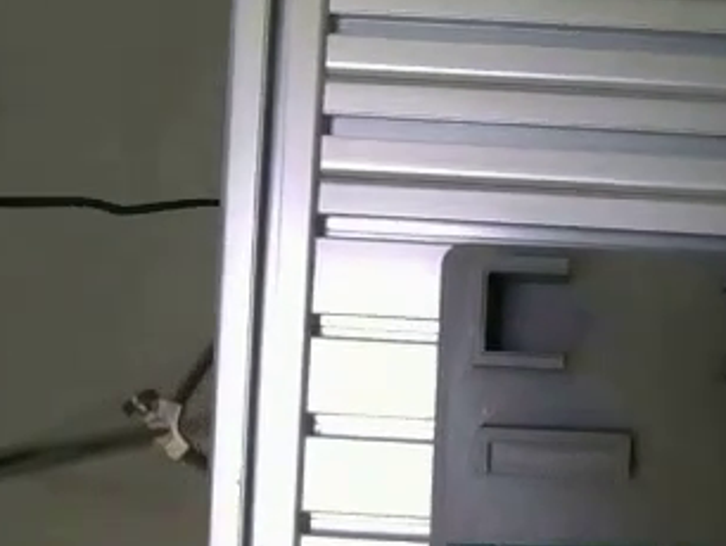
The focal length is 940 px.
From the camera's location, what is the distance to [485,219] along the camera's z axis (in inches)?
14.76

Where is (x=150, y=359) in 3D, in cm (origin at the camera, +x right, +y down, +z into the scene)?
(-27.1, 11.5, 126.2)

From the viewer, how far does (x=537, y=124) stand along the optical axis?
0.38 m

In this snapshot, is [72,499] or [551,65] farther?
[72,499]

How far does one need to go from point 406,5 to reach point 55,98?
1030 mm

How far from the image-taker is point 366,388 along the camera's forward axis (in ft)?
1.23

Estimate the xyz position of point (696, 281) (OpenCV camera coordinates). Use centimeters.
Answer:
(12.9, 0.2, 35.2)

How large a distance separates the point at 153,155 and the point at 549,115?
38.72 inches

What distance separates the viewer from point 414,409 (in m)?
0.37

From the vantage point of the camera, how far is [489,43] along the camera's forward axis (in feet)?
1.25

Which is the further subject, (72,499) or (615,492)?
(72,499)

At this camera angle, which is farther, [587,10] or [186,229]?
[186,229]

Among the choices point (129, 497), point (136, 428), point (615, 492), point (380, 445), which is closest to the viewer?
point (615, 492)

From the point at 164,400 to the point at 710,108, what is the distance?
2.330ft

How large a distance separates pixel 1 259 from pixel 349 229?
3.403 feet

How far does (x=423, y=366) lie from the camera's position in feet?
1.22

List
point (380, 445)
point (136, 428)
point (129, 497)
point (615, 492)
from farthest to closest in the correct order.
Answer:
point (129, 497), point (136, 428), point (380, 445), point (615, 492)

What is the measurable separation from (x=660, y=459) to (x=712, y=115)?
0.449 feet

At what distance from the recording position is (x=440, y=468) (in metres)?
0.36

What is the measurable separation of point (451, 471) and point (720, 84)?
18.5 cm

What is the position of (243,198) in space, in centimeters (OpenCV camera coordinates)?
(-4.6, -2.8, 39.0)

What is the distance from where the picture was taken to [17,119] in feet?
4.37

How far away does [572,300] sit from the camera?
0.36m
